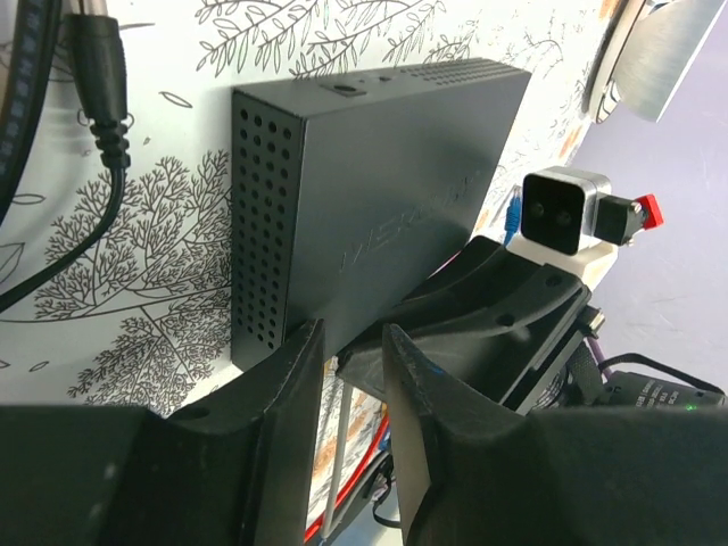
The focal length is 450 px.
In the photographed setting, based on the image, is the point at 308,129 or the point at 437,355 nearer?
the point at 308,129

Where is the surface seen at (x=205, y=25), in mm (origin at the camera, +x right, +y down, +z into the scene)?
(-33, -55, 96)

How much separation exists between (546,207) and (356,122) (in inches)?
6.82

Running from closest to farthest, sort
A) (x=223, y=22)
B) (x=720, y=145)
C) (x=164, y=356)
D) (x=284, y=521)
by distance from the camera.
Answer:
(x=284, y=521) → (x=223, y=22) → (x=164, y=356) → (x=720, y=145)

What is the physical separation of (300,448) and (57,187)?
72 millimetres

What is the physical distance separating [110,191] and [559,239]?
228 mm

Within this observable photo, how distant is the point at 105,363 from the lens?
0.388 feet

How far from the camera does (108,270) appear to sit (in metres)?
0.105

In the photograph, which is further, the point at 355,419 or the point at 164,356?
the point at 355,419

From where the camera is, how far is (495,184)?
0.349m

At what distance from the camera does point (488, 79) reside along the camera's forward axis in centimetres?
17.4

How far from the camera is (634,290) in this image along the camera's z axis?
657 mm

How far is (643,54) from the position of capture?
0.423m

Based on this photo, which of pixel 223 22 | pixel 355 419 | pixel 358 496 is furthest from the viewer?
pixel 358 496

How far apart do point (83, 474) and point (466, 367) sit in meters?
0.200

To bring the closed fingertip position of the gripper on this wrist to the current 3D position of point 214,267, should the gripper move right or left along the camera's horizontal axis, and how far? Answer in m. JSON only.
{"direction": "left", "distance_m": 0.041}

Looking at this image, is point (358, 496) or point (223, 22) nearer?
point (223, 22)

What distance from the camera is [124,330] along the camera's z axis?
0.387ft

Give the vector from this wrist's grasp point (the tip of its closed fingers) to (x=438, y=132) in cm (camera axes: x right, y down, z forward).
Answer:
(3.1, -6.9, 0.9)

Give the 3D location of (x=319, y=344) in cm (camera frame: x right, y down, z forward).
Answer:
(-1.1, 2.0, 13.2)

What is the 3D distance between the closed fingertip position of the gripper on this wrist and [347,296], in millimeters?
17

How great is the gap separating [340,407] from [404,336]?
0.179m

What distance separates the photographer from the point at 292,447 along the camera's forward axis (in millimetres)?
83

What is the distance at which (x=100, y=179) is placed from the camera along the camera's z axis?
0.307 ft

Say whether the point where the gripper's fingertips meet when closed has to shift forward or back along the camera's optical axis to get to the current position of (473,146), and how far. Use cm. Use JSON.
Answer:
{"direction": "forward", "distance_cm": 4.5}

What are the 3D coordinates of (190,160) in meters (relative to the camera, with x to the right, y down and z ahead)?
(-0.041, -0.029, 0.110)

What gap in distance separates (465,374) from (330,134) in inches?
5.82
